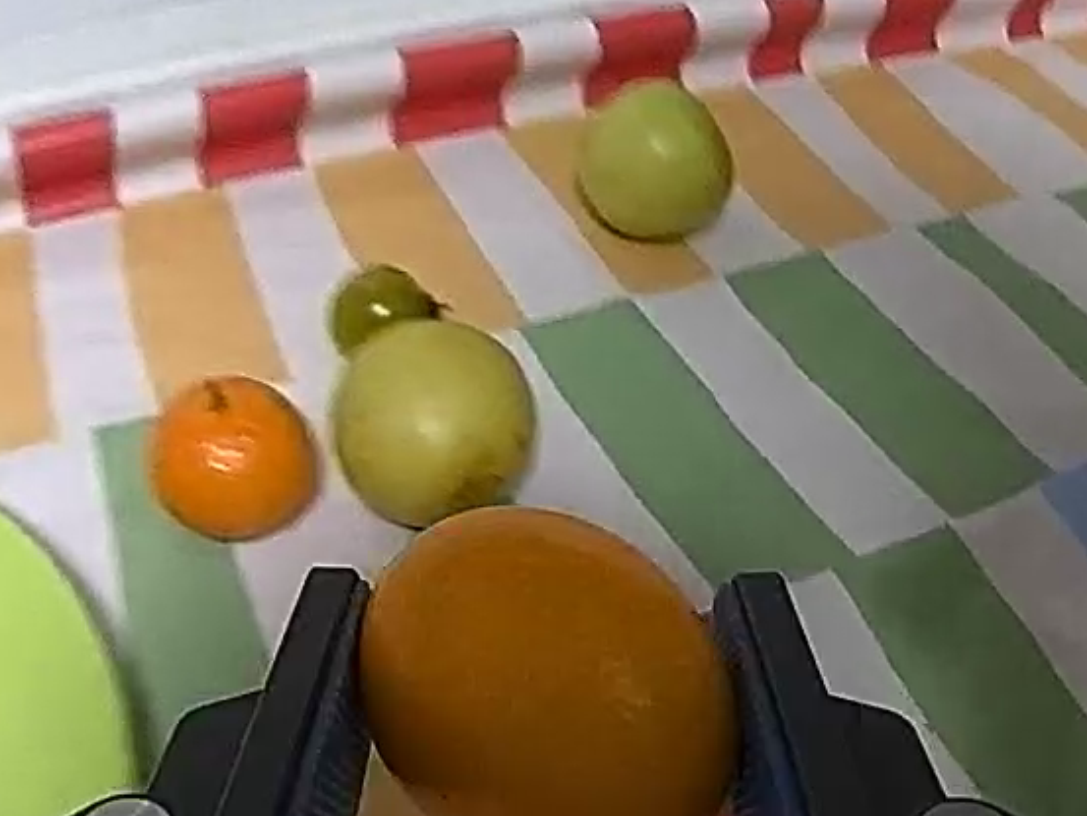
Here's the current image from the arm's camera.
### How wide is the tangerine at (230, 455), for grasping purposes?
[a] 0.02 meters [b] 0.04 meters
[b] 0.04 meters

### Compare the large orange at (545, 695) with the tangerine at (230, 455): which one is closer to the camera?
[a] the tangerine [b] the large orange
[b] the large orange

### Which is closer: the pale green apple at (433, 417), the striped cloth at (950, 380)?
[a] the striped cloth [b] the pale green apple
[b] the pale green apple

